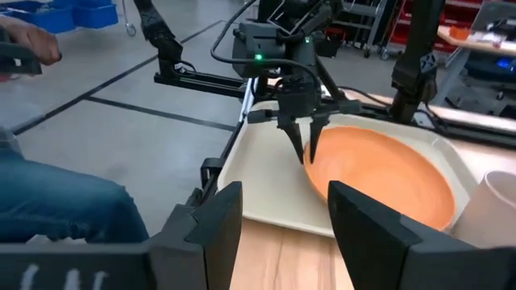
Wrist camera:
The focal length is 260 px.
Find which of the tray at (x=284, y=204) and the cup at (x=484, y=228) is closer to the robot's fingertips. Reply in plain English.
Closest is the tray.
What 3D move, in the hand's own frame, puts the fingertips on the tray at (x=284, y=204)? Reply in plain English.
Move 24 mm to the right, 163 mm down and 238 mm forward.
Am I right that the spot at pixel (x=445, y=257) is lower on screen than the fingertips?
Yes.
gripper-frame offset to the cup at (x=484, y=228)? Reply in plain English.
The hand-frame displacement from the fingertips to the cup at (x=484, y=228) is 277 mm to the right, 160 mm down and 178 mm forward.
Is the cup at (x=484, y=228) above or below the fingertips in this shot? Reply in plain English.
The cup at (x=484, y=228) appears below the fingertips in the shot.
